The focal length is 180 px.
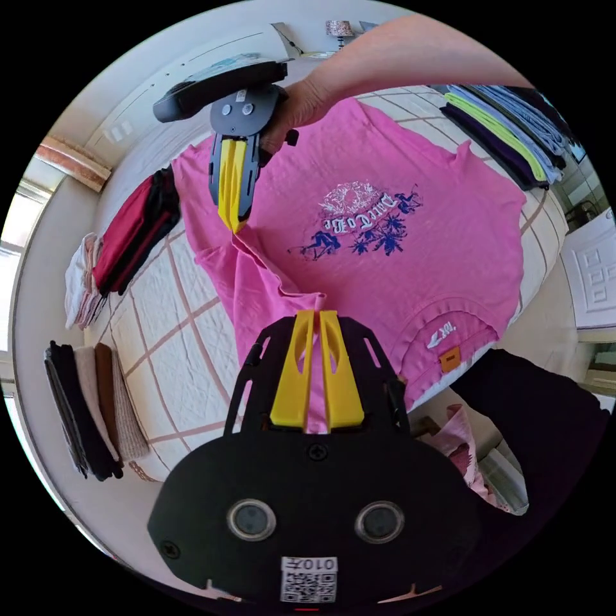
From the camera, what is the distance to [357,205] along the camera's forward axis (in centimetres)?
27.2

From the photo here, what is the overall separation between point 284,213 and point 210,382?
341mm

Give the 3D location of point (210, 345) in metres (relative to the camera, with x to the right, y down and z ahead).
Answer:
(-0.185, 0.060, 0.300)

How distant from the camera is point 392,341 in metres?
0.243

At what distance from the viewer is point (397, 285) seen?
0.823ft

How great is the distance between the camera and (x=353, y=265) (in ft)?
0.865

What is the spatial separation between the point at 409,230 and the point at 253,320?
29.7 cm

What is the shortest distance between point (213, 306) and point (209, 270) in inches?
2.68

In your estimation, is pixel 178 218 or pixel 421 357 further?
pixel 178 218

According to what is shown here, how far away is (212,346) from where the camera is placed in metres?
0.299

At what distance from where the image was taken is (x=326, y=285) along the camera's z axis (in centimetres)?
26.7

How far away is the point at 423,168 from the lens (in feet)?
0.857

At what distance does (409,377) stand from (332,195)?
0.332 meters

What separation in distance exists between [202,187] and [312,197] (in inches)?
11.79

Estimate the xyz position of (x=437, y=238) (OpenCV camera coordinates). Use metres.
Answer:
(0.219, -0.128, 0.247)

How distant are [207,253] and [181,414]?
1.176ft

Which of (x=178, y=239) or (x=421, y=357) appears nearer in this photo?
(x=421, y=357)

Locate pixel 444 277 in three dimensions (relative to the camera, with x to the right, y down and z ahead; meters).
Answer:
(0.218, -0.057, 0.240)

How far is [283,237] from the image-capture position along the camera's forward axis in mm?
288

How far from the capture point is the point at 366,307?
0.255 meters
